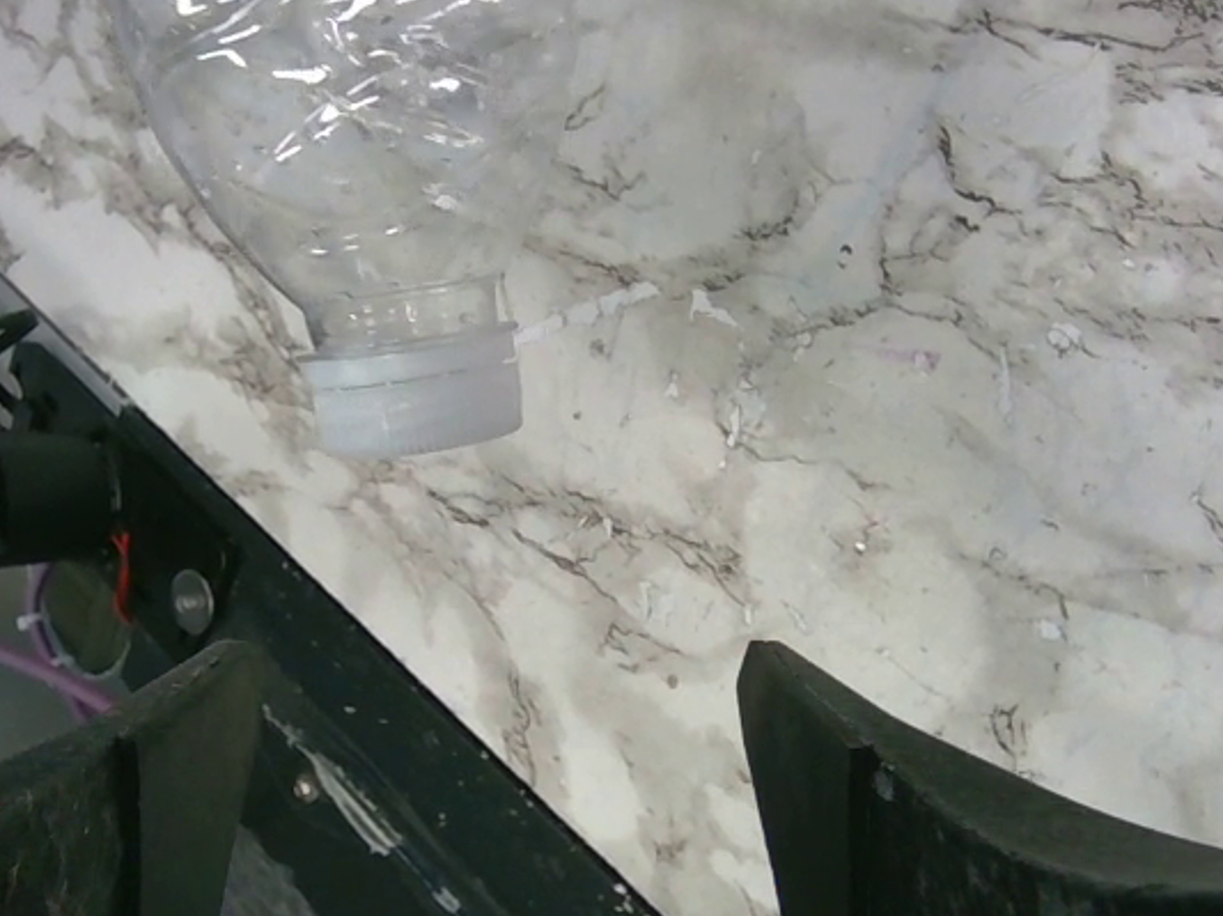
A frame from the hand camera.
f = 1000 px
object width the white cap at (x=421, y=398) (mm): 16
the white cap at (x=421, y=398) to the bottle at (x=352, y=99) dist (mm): 39
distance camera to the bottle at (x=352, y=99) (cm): 12.3
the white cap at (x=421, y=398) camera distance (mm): 140
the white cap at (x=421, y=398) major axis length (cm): 3.0
